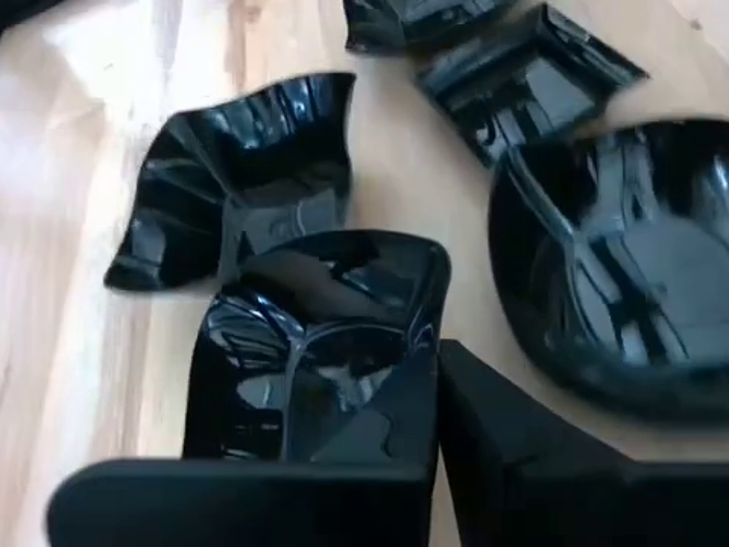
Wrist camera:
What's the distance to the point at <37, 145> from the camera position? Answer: About 31.2 centimetres from the camera.
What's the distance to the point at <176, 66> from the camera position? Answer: About 30.5 centimetres from the camera.
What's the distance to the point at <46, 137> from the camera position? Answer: About 31.3 centimetres from the camera.
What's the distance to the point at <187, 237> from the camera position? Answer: About 18.9 centimetres from the camera.
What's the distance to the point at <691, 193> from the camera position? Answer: About 13.5 centimetres from the camera.
